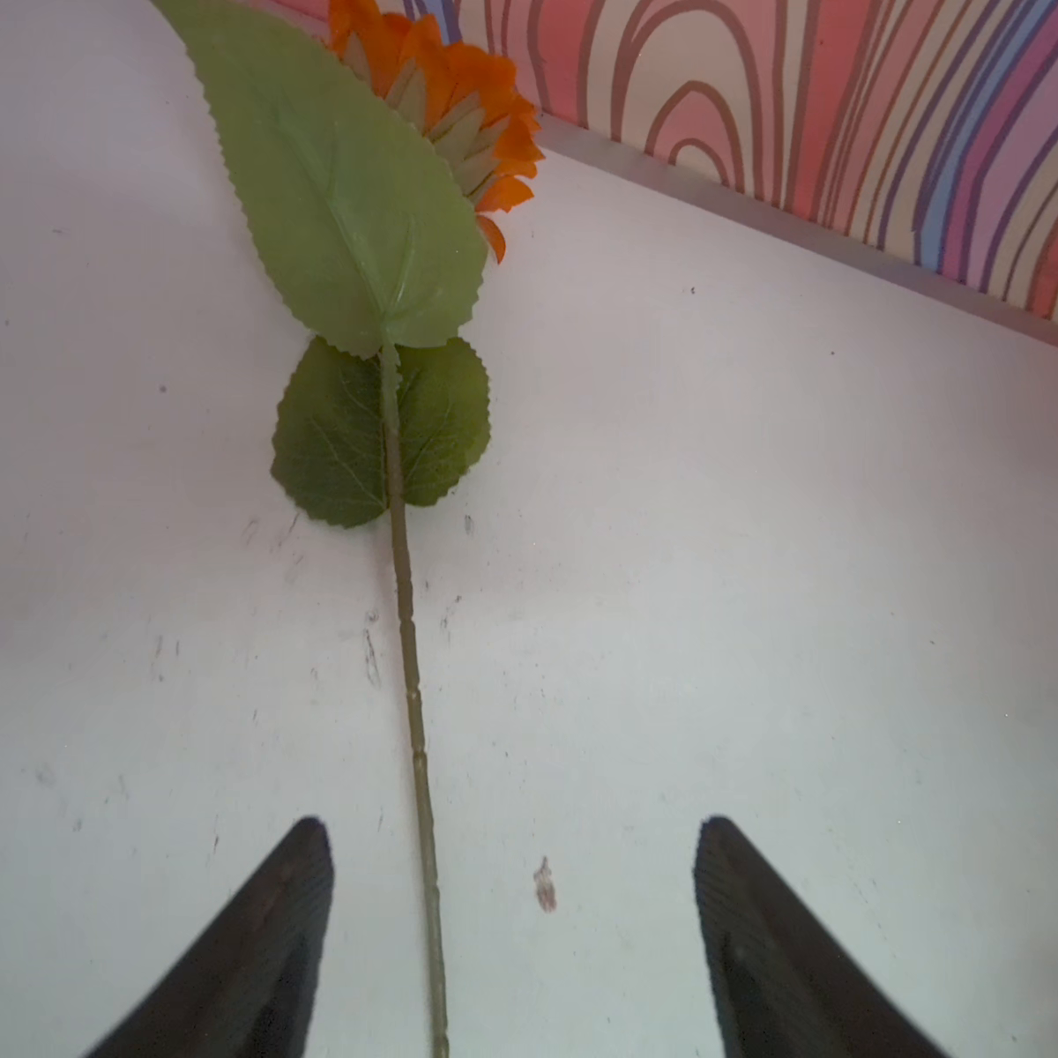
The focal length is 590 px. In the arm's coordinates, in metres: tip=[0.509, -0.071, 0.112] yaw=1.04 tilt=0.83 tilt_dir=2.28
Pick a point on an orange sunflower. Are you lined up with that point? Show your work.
Orange sunflower: pixel (449, 100)
Where the gripper would land if lowered vertically: (404, 795)
Offset right in the picture ≈ -0.007 m (measured parallel to the ground, though from here the point appears right of the landing spot)
Offset up in the picture ≈ 0.180 m
Picture right, in the arm's axes = (cos(yaw), sin(yaw)) = (cos(1.04), sin(1.04)) = (0.506, 0.862)
Picture up, in the arm's axes = (-sin(yaw), cos(yaw)) = (-0.862, 0.506)
Move = offset right × picture right + offset up × picture up = -0.007 × (0.506, 0.862) + 0.180 × (-0.862, 0.506) = (-0.159, 0.085) m
Goal = tip + move = (0.509, -0.071) + (-0.159, 0.085) = (0.350, 0.014) m
Length of the move = √((-0.159)² + 0.085²) = 0.180 m
Lined up (within 0.02 m)? 0.180 ≥ 0.02, so no
